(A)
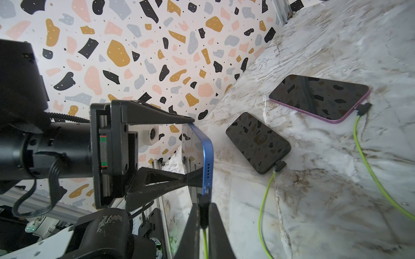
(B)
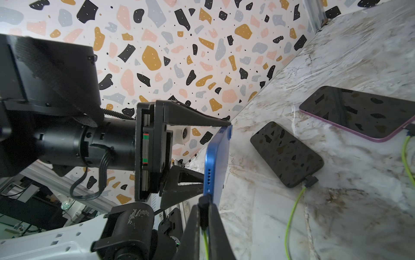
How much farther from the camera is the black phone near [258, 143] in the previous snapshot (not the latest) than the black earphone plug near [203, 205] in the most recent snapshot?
194 mm
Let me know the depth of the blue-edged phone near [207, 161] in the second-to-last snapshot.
98 mm
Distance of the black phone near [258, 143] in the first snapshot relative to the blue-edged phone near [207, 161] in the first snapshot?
211 mm
